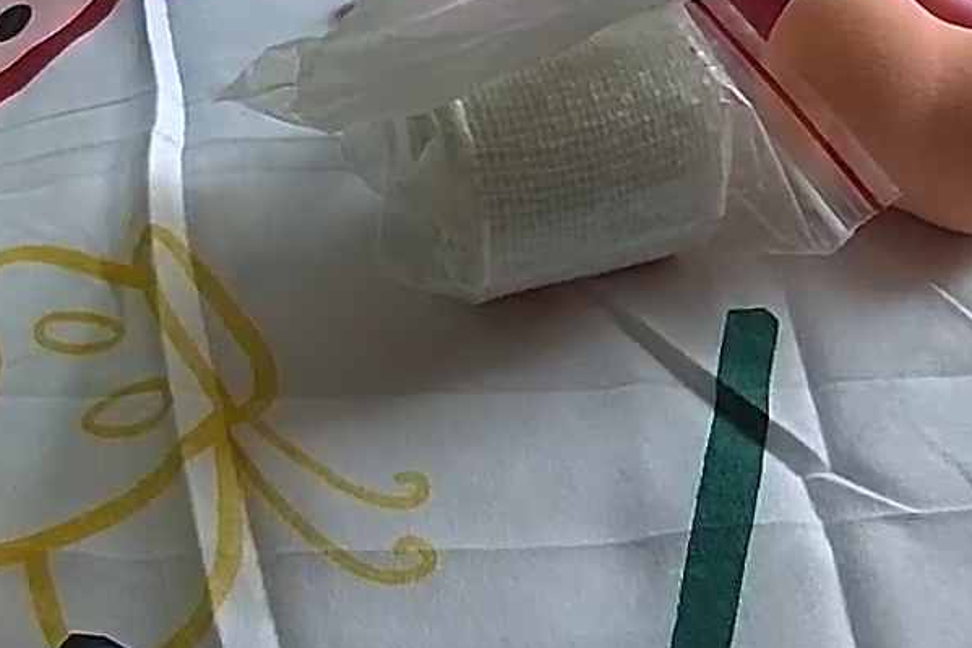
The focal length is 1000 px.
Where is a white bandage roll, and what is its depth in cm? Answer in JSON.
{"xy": [580, 163], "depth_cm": 12.6}
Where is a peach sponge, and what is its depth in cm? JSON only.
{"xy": [953, 114], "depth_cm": 14.1}
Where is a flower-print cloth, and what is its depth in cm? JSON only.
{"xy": [401, 423], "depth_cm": 13.5}
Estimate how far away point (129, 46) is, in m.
0.183
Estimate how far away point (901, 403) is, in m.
0.141
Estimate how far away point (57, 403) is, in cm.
13.3
